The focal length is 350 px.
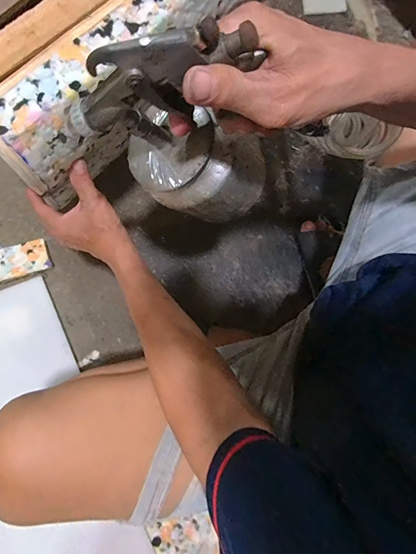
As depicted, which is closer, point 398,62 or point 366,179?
point 398,62

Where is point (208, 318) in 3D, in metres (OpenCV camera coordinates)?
(-0.004, 0.076, 0.726)

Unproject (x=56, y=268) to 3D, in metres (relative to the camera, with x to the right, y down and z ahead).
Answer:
(-0.311, -0.020, 0.682)

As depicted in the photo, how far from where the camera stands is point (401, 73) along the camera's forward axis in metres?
0.203

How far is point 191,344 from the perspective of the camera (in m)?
0.369

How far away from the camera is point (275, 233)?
2.516 feet

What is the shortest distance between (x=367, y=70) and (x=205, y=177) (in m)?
0.134

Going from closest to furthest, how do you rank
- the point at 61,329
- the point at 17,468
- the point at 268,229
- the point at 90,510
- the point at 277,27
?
the point at 277,27 < the point at 17,468 < the point at 90,510 < the point at 61,329 < the point at 268,229

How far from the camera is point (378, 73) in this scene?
0.196 m

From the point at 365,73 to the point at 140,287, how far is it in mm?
284

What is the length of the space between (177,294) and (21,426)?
16.93 inches

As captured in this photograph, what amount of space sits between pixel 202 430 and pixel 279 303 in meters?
0.446

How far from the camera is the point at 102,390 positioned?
361 mm

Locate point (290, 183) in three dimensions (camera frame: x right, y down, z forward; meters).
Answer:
(0.182, -0.220, 0.792)

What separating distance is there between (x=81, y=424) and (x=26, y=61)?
334mm

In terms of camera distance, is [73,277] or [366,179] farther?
[73,277]

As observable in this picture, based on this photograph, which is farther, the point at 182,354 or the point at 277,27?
the point at 182,354

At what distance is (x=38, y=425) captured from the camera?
1.043 feet

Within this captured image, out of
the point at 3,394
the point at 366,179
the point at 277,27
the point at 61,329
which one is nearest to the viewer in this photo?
the point at 277,27

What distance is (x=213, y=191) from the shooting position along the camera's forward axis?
0.961 ft

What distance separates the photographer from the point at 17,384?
23.51 inches

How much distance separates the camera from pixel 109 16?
0.277 meters

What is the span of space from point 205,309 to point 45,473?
17.79 inches
